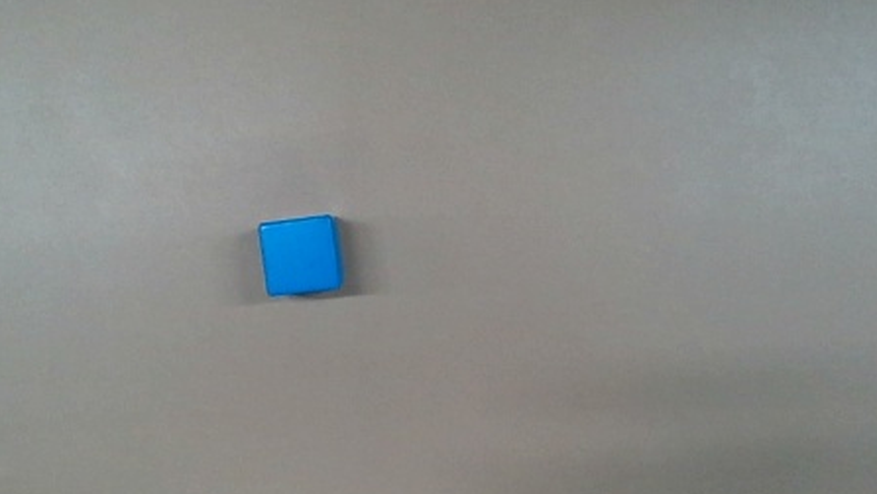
Q: Before I do anything, I need to know how wide the blue block located at (301, 248) is.
A: Somewhere near 5.1 cm.
